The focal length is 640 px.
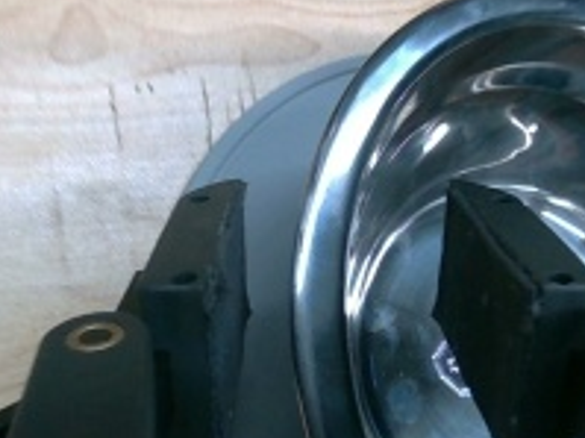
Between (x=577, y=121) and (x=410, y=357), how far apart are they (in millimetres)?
68

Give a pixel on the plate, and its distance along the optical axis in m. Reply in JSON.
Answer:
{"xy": [266, 201], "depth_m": 0.143}

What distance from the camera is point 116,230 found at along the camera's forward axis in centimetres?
13.2

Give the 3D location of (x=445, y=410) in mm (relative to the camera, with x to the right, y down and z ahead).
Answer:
(33, 41, 133)

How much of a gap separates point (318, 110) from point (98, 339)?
94 millimetres

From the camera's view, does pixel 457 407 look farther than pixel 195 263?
Yes

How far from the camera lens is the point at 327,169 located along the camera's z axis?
0.090m

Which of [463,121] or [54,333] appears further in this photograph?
[463,121]

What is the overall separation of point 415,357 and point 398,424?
1.5cm

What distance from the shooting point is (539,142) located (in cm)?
15.1

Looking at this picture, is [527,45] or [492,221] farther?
[527,45]

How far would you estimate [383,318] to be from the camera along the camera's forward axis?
0.135 m

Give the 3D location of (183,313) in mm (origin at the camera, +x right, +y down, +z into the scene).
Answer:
(-13, 12, 79)

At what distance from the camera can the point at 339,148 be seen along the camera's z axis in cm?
9.2

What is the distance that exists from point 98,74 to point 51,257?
0.042 metres

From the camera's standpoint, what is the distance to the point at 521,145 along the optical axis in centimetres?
15.1

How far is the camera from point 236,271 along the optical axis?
0.335 feet

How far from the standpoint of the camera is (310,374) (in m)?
0.080
